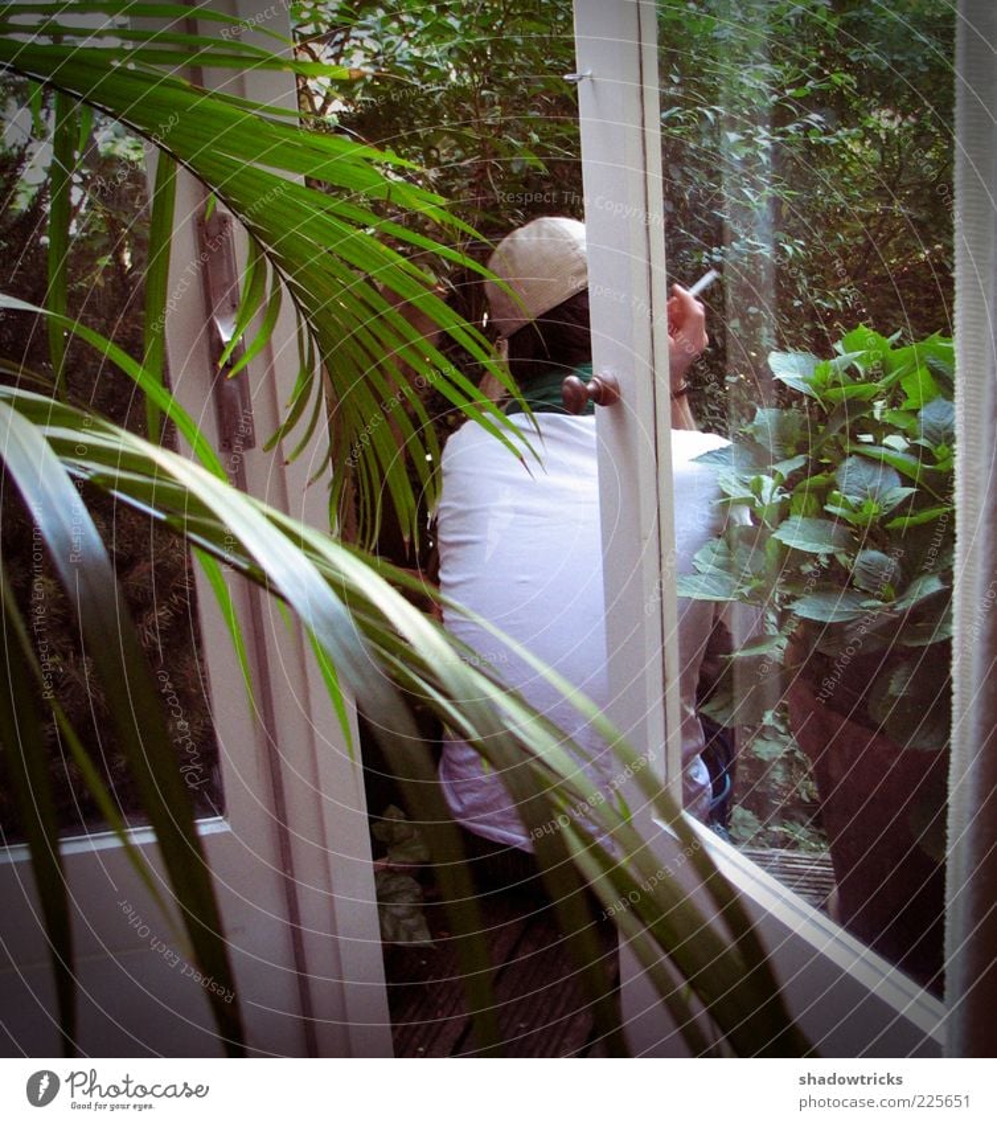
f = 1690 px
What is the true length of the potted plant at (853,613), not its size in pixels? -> Around 0.82 metres.
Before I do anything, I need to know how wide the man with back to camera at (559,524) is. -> Around 0.40 metres.
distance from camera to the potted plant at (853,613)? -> Around 2.21 metres.
